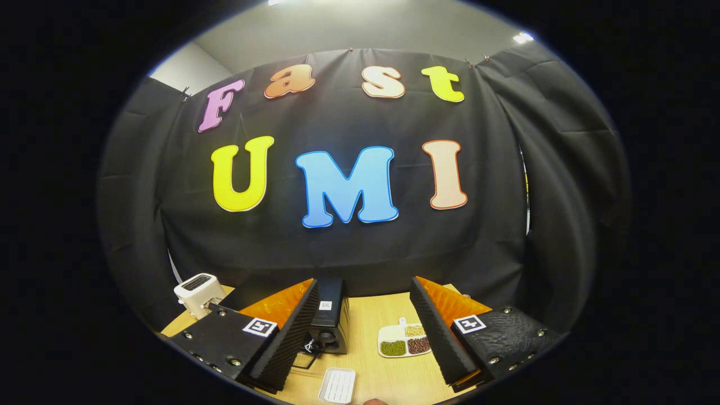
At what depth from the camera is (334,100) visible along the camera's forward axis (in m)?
0.593

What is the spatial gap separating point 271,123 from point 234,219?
0.450 metres

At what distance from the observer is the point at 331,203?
2.016 ft

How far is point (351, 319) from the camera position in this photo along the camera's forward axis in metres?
0.494

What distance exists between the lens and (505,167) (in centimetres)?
58.8

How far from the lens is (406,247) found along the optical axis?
63.2cm

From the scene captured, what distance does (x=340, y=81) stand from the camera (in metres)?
0.589

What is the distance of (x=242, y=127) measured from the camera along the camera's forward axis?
55.7 cm

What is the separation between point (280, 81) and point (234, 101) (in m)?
0.246

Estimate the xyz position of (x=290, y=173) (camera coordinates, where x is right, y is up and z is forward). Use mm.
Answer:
(-251, 132, 598)

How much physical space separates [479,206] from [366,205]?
1.549 feet

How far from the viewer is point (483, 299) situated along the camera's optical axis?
0.583 meters

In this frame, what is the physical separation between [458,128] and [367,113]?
38.8cm

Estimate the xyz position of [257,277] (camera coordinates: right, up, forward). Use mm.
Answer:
(-434, -337, 609)

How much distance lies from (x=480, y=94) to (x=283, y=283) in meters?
1.360

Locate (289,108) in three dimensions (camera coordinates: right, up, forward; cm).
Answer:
(-28.6, 44.3, 57.8)

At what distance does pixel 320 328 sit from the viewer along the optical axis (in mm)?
286

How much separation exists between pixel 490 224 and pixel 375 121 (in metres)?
0.672
